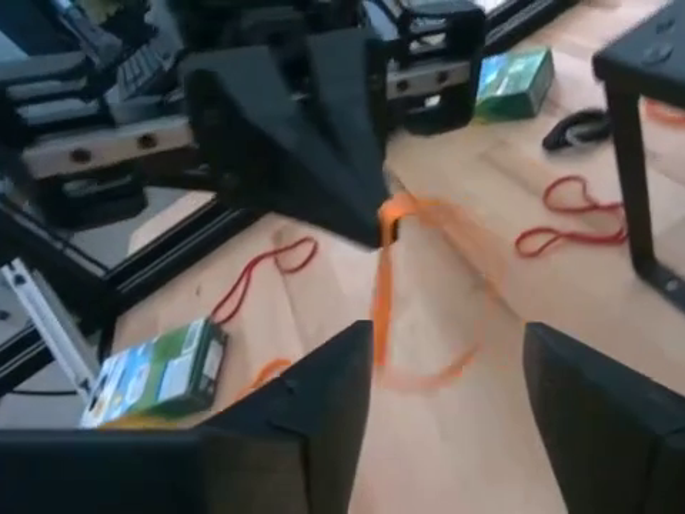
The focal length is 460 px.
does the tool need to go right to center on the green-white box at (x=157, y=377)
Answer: no
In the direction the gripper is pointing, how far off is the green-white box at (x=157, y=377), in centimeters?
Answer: 20.2 centimeters
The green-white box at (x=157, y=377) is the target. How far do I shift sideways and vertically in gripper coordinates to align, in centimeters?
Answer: left by 20.7 centimeters, down by 15.3 centimeters
